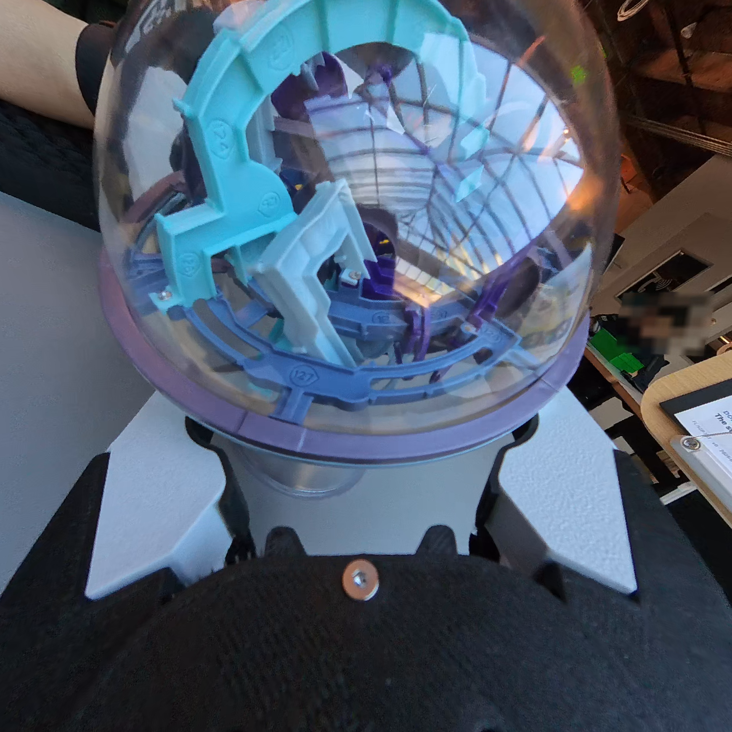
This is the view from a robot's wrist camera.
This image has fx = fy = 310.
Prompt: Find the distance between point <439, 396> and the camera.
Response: 3.1 inches

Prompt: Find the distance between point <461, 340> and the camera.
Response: 3.0 inches

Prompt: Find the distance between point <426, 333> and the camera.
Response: 3.0 inches

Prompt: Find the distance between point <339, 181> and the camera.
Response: 2.7 inches

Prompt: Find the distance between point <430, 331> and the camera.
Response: 3.0 inches

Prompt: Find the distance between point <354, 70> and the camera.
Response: 2.6 inches

